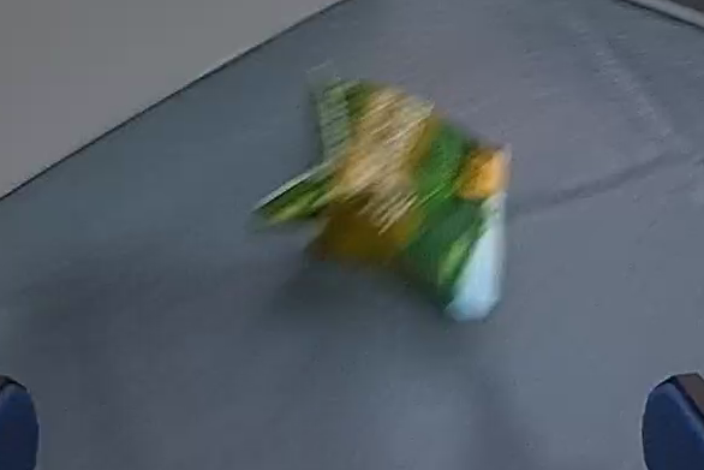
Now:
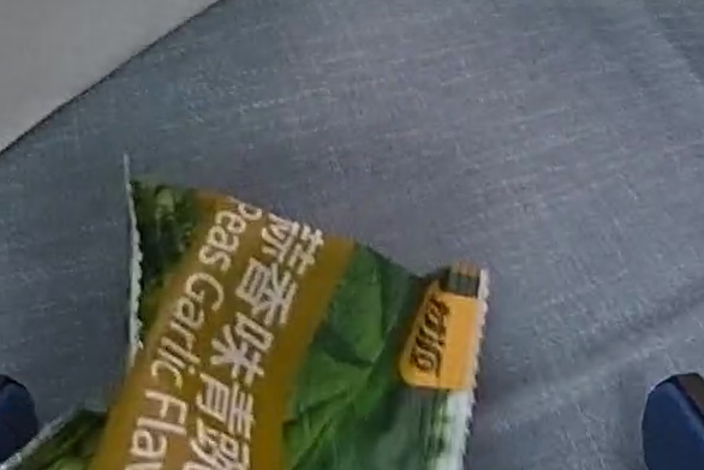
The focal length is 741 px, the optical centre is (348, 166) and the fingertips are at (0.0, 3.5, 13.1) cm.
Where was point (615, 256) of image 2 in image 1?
[569, 155]
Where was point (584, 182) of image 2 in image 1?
[551, 116]
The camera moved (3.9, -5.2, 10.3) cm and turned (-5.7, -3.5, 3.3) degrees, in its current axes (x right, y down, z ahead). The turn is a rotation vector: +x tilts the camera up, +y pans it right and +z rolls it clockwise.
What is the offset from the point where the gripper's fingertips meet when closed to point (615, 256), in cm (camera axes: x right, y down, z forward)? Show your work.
Match in image 1: (569, 155)
Lens distortion: large, but it mostly cancels out here
Without the rotation = (569, 155) rotated by (5.7, 3.5, -3.3) degrees = (618, 65)
Disparity in y = 65 - 256 = -191 px
Pixels from centre = 65 - 166 = -101 px
Depth = (focal length * move down - pixels from centre * move ahead) / disparity = (741 * (-5.2) - (-101) * 10.3) / (-191) = (-3853.2 - (-1040.3)) / (-191) = -2812.9 / (-191) = 14.7 cm
Right of the camera: about 5.6 cm
Down from the camera: about 1.9 cm
Offset = (right, down, depth) - fingertips = (5.6, 1.9, 14.7) - (0.0, 3.5, 13.1) = (5.6, -1.6, 1.6) cm
If I closed now, would that point be between the fingertips? no
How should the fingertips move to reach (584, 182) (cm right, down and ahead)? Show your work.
Match in image 1: (551, 116)
Lens distortion: small
Without the rotation = (551, 116) rotated by (5.7, 3.5, -3.3) degrees = (598, 26)
Disparity in y = 26 - 182 = -156 px
Pixels from centre = 26 - 166 = -140 px
Depth = (focal length * move down - pixels from centre * move ahead) / disparity = (741 * (-5.2) - (-140) * 10.3) / (-156) = (-3853.2 - (-1442)) / (-156) = -2411.2 / (-156) = 15.5 cm
Right of the camera: about 5.1 cm
Down from the camera: about 0.3 cm
Offset = (right, down, depth) - fingertips = (5.1, 0.3, 15.5) - (0.0, 3.5, 13.1) = (5.1, -3.2, 2.4) cm
If I closed now, would that point be between the fingertips? no
